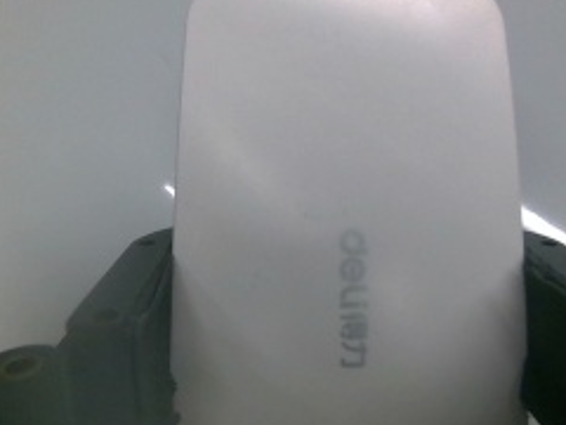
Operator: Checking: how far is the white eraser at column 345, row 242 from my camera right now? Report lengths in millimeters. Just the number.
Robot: 83
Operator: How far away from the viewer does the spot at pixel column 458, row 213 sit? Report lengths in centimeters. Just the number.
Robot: 8.5
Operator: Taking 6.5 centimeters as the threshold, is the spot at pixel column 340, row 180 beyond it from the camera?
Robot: Yes
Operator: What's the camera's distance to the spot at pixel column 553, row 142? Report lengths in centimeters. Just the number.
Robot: 15.0
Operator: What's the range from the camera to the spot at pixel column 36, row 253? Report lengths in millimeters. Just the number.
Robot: 172
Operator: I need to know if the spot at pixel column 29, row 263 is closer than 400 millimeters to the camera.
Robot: Yes
